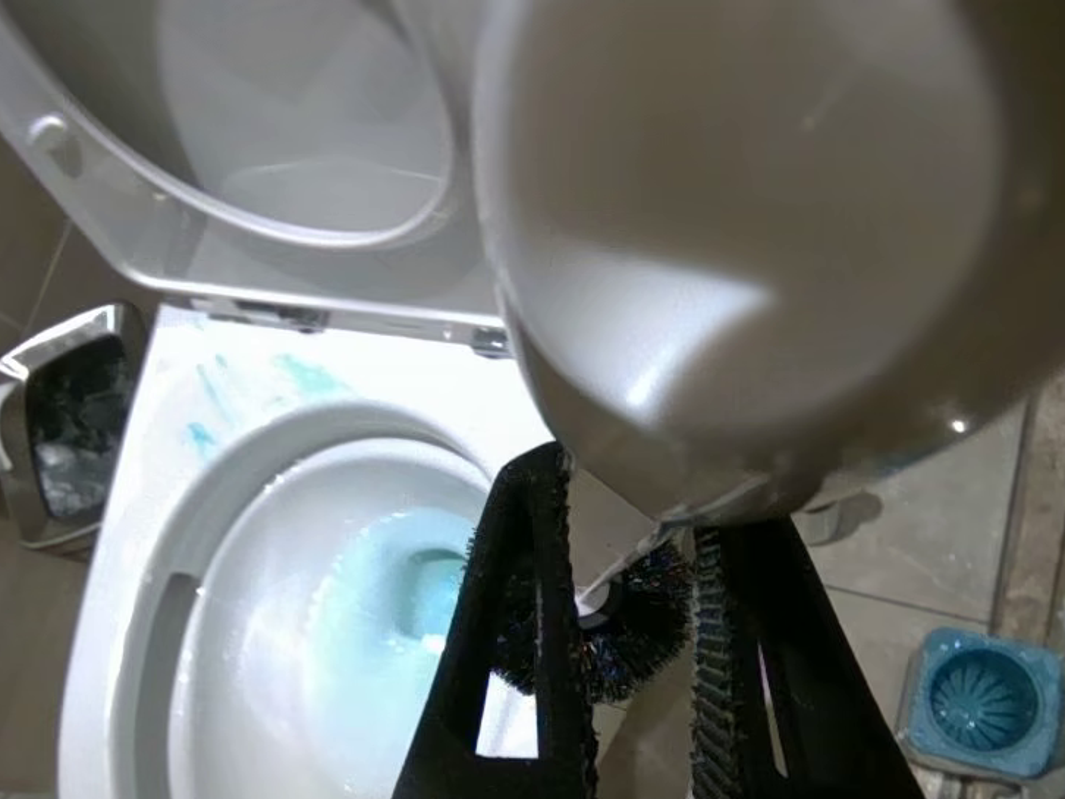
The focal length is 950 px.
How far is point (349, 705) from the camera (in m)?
0.777
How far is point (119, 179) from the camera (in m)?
0.565
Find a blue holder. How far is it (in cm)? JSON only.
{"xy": [985, 691], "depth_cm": 74.4}
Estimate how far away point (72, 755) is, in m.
0.649
